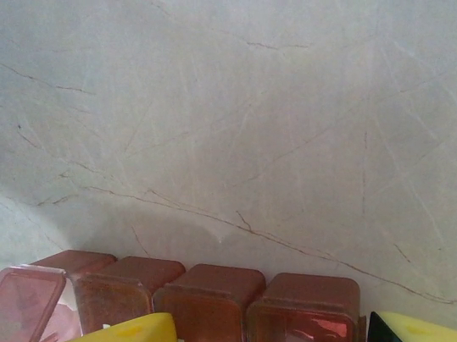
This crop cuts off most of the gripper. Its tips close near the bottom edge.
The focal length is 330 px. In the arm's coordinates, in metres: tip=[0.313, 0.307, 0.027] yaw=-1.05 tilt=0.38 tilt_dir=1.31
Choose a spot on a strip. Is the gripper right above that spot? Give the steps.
Strip: pixel (305, 329)
Spot straight below the gripper: (272, 328)
Error right in the picture ≈ 0.011 m
Error up in the picture ≈ 0.005 m
Picture right, in the arm's axes = (cos(yaw), sin(yaw)) = (cos(-1.05), sin(-1.05)) = (0.498, -0.867)
Picture up, in the arm's axes = (-sin(yaw), cos(yaw)) = (0.867, 0.498)
Move = error right * picture right + error up * picture up = 0.011 * (0.498, -0.867) + 0.005 * (0.867, 0.498) = (0.010, -0.007) m
New position = tip + move = (0.313, 0.307) + (0.010, -0.007) = (0.323, 0.300) m
Distance to move = sqrt(0.010^2 + (-0.007)^2) = 0.012 m
Lined up (within 0.02 m)? 0.012 < 0.02, so yes
